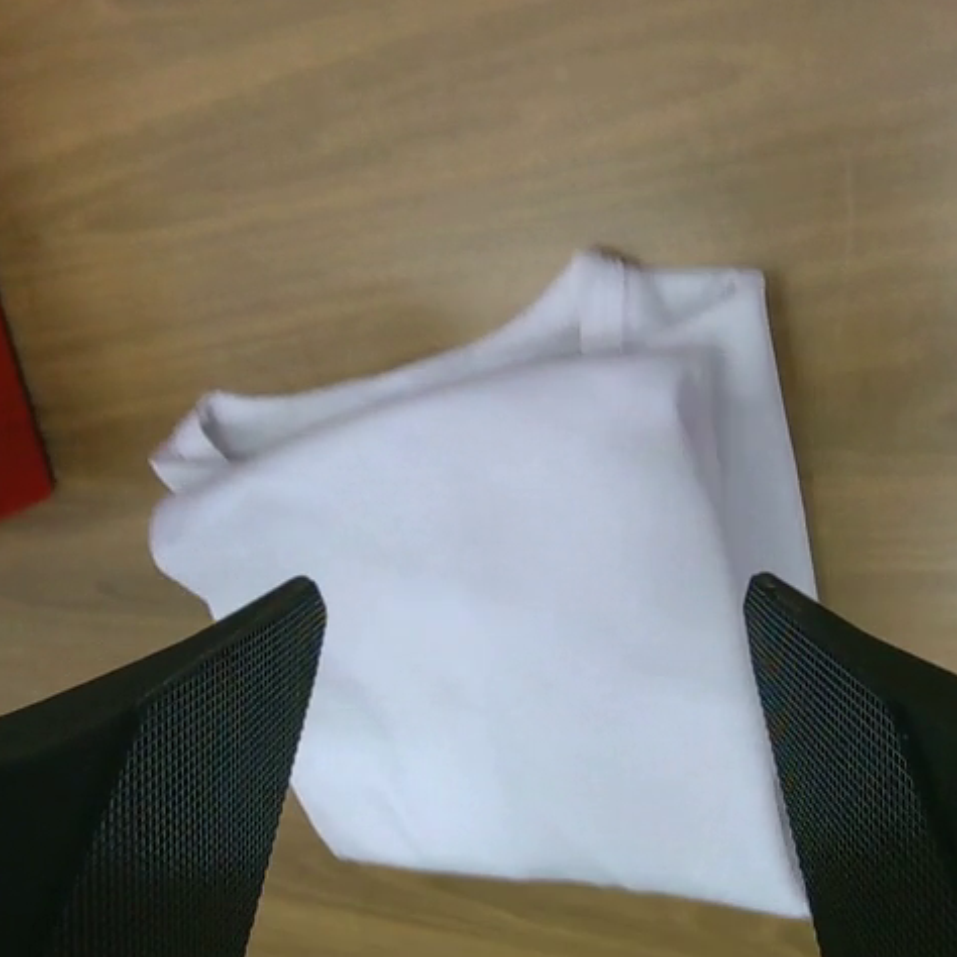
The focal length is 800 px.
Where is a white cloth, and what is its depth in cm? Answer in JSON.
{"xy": [536, 513], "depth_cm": 25.2}
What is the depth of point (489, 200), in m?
0.27
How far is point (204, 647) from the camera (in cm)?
10.8
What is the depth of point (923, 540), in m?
0.25
